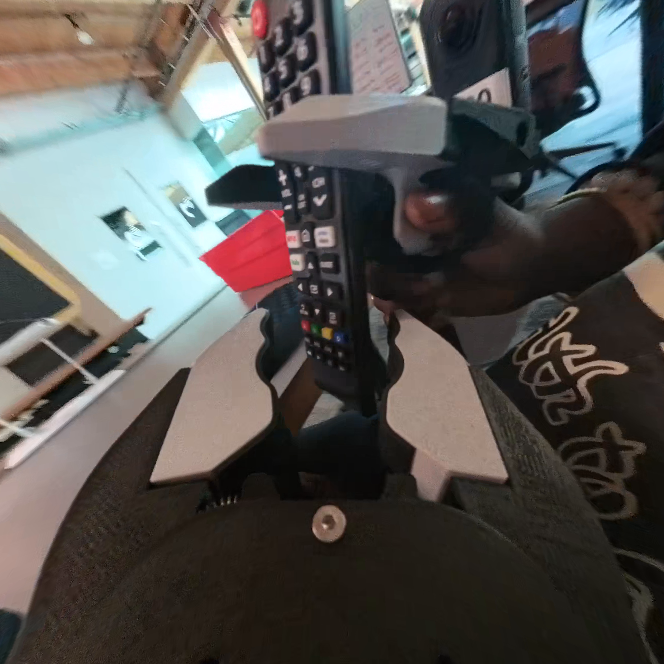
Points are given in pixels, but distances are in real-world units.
direct distance the spot at pixel (240, 58)–the spot at pixel (551, 362): 550.5 cm
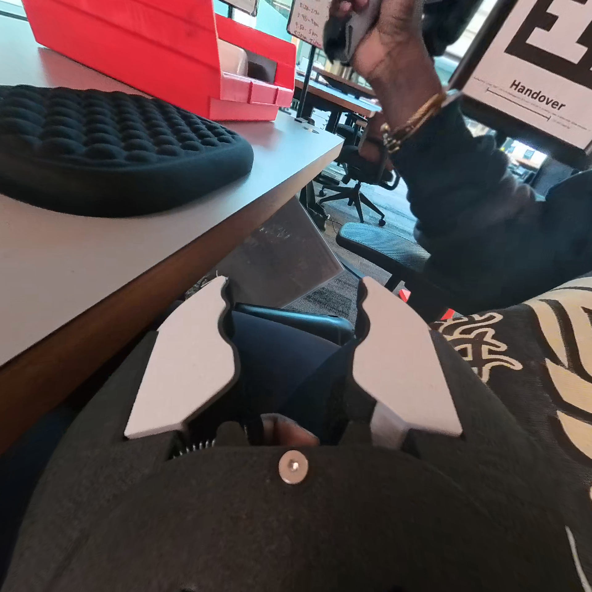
direct distance the spot at pixel (437, 296)–the spot at pixel (47, 393): 37.3 cm
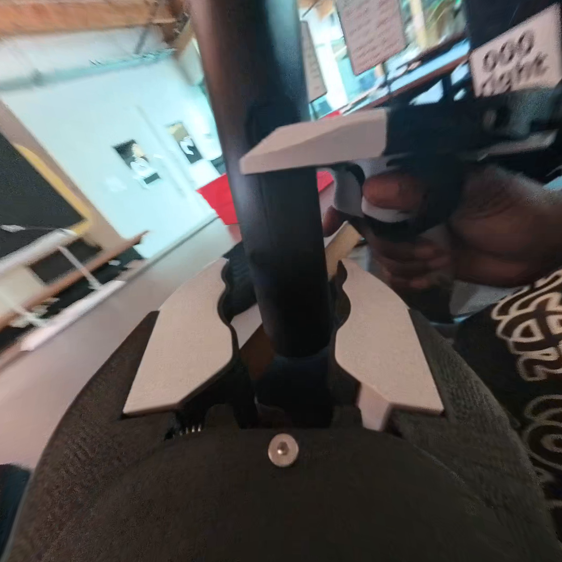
direct distance the spot at pixel (56, 49)–the spot at pixel (329, 218): 583.7 cm
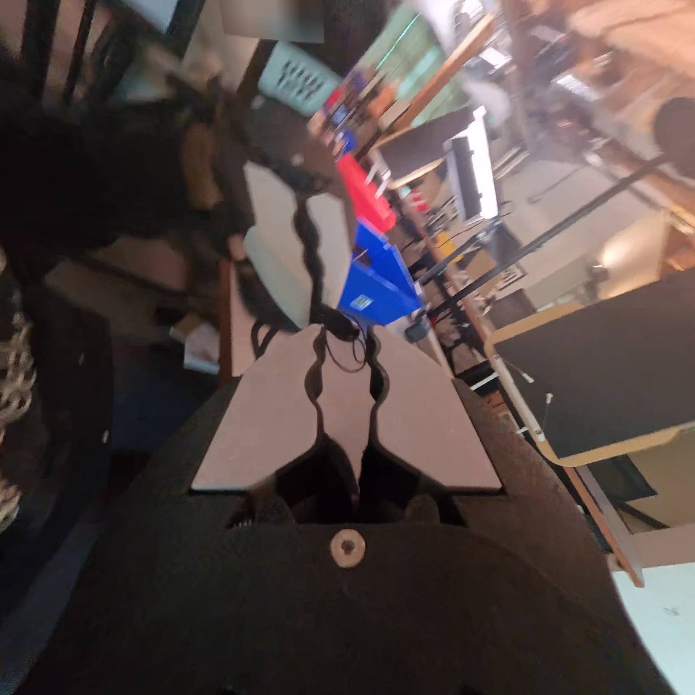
direct distance the spot at pixel (238, 144)–the spot at pixel (103, 357): 28.5 cm
